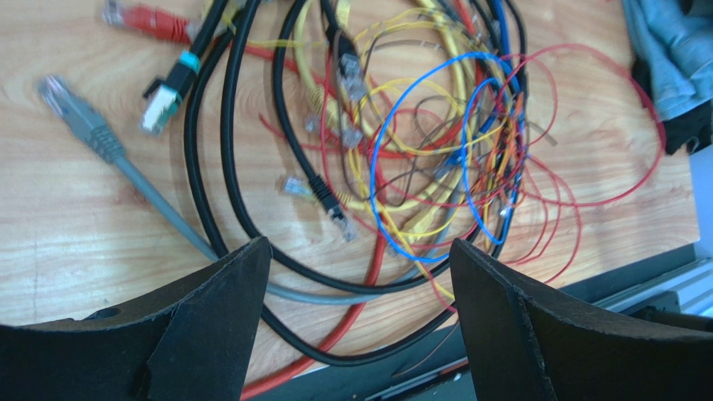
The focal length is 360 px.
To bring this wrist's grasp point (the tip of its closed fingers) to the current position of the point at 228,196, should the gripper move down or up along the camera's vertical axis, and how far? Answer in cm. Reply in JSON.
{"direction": "up", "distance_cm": 2.3}

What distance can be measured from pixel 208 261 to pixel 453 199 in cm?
18.6

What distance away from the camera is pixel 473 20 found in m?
0.325

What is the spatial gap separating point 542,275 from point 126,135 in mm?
357

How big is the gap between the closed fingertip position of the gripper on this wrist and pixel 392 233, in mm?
110

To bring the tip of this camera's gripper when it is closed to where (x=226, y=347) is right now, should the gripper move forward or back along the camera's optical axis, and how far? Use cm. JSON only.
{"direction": "back", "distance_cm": 4.8}

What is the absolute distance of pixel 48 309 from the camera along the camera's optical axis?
0.162 m

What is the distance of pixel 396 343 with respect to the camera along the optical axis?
0.246 meters

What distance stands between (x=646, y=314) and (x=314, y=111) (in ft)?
1.466

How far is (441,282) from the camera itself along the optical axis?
0.933ft

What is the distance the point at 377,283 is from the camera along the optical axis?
0.253 meters

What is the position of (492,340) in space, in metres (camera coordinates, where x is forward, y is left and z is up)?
(0.101, -0.037, -0.038)

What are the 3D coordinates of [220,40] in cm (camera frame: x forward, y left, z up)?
(20.0, 7.9, 9.1)

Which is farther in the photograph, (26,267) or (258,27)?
(258,27)

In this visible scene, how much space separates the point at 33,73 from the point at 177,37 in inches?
2.61

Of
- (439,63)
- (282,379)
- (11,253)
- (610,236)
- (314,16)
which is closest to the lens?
(11,253)

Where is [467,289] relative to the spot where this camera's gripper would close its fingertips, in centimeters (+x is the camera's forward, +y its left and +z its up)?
(-2.5, -3.7, -1.0)

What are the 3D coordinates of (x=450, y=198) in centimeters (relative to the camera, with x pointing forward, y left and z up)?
(29.1, -7.2, 0.4)

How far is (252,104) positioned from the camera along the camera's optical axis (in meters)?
0.219

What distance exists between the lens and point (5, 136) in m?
0.160

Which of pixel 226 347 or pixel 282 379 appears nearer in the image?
pixel 226 347

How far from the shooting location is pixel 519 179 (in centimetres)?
32.8

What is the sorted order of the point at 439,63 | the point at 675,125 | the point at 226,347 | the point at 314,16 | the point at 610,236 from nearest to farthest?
the point at 226,347, the point at 314,16, the point at 439,63, the point at 610,236, the point at 675,125

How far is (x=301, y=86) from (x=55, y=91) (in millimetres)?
126

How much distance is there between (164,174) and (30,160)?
54 millimetres

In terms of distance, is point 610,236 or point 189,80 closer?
point 189,80

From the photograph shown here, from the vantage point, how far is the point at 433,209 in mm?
272
